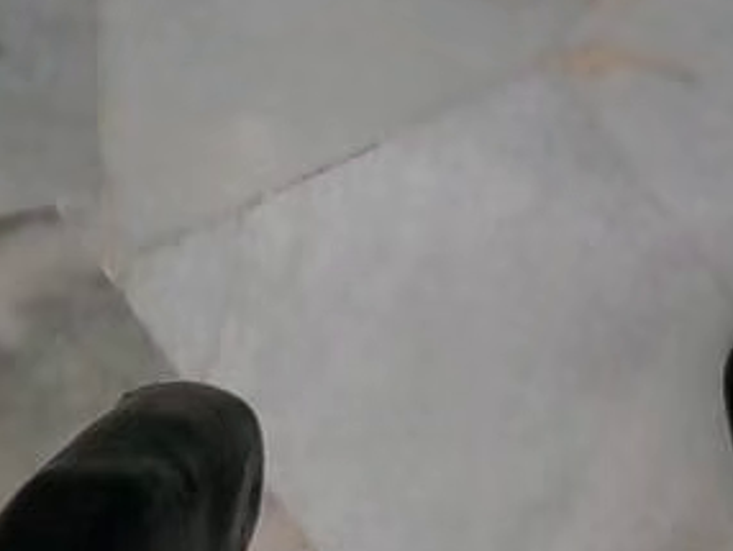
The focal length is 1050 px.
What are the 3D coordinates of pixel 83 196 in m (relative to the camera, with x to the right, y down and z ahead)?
(-0.188, -0.051, 0.740)

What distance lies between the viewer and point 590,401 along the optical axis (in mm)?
630

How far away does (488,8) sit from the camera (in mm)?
647

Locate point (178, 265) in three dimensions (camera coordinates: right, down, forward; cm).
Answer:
(-12.3, -0.5, 71.8)

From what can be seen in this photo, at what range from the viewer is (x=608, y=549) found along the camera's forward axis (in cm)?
62.6

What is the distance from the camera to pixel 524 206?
0.642 meters

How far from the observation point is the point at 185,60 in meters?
0.711

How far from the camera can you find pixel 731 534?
60.2 cm

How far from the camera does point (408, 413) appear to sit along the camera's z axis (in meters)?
0.668

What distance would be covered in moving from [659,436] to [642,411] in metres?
0.019

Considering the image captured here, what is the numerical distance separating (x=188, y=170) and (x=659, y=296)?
1.046ft

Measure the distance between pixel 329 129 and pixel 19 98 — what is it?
22.4 centimetres

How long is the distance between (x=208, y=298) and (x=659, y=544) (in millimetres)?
336

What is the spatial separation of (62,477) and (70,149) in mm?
689

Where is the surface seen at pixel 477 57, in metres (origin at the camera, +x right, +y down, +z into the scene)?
(0.070, -0.133, 0.650)

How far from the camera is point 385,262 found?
0.671 metres

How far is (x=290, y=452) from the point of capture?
0.695 meters

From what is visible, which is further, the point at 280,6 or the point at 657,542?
the point at 280,6

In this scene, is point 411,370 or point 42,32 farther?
point 42,32

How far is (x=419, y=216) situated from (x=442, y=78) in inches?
3.42
